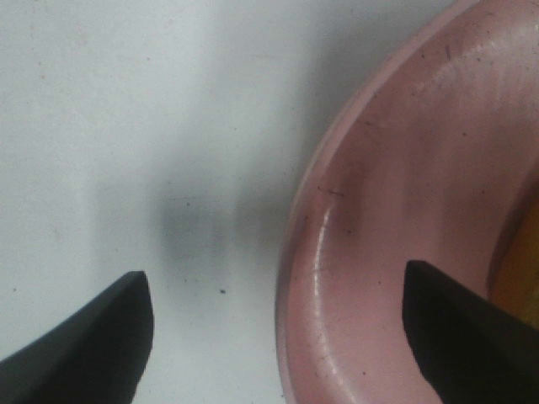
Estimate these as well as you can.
Does aligning the hand with the burger seen at <520, 279> involve moving right? Return a boolean. Answer: true
Need depth of the burger seen at <520, 279> from the camera. I need it in centimetres. Digits only. Answer: 14.2
Side offset from my fingertips to the pink plate seen at <403, 167>, in centimetres? Digits only. Count right as positive. Answer: +4.7
